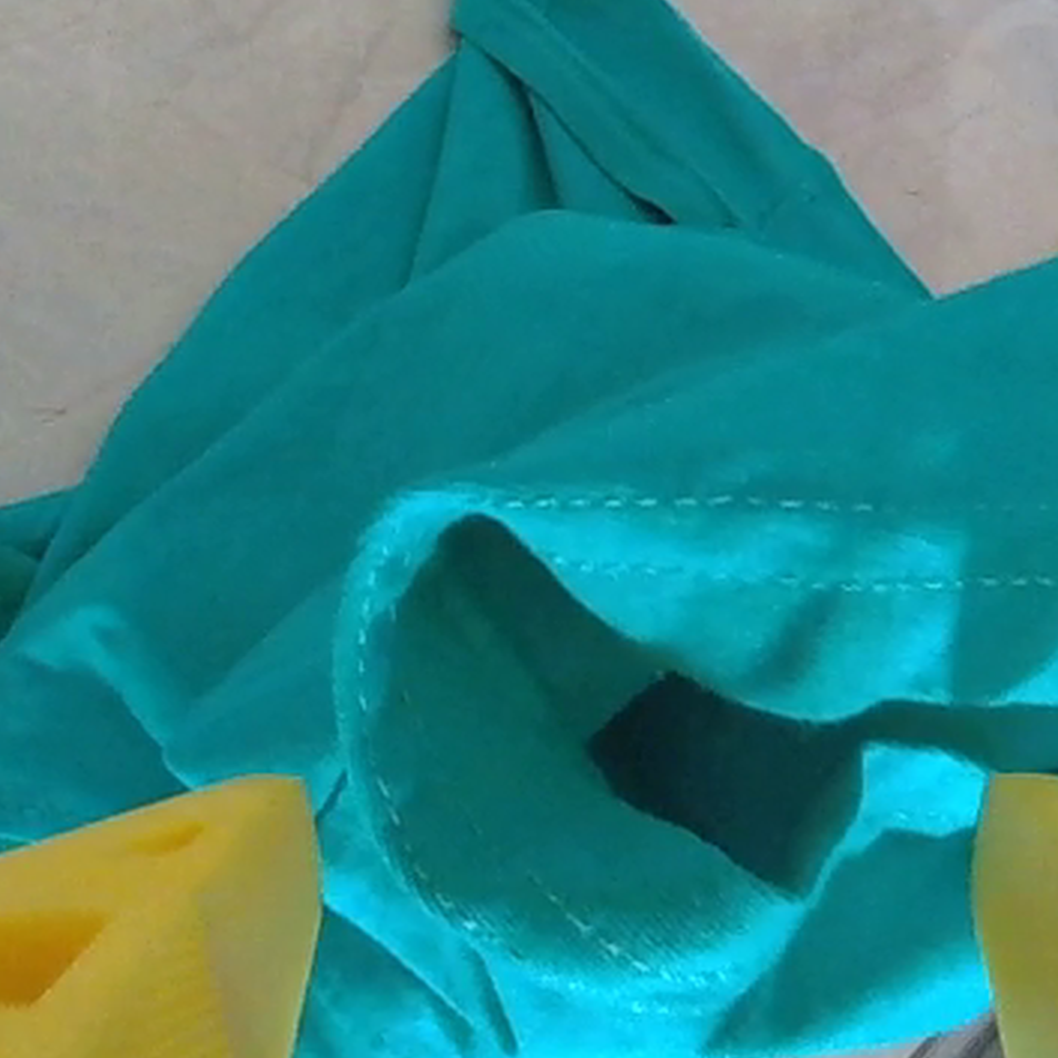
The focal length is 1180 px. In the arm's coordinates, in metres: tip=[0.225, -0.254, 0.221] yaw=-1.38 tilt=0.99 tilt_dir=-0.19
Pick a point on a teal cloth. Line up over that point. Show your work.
Teal cloth: pixel (576, 511)
Where the gripper would land: (561, 851)
Gap right in the picture ≈ -0.011 m
Gap up in the picture ≈ 0.023 m
Picture right, in the arm's axes = (cos(yaw), sin(yaw)) = (cos(-1.38), sin(-1.38)) = (0.190, -0.982)
Picture up, in the arm's axes = (-sin(yaw), cos(yaw)) = (0.982, 0.190)
Move = gap right × picture right + gap up × picture up = -0.011 × (0.190, -0.982) + 0.023 × (0.982, 0.190) = (0.020, 0.015) m
New position = tip + move = (0.225, -0.254) + (0.020, 0.015) = (0.245, -0.239) m
Distance to move = √(0.020² + 0.015²) = 0.025 m
Lined up before moving (within 0.02 m)? 0.025 ≥ 0.02, so no
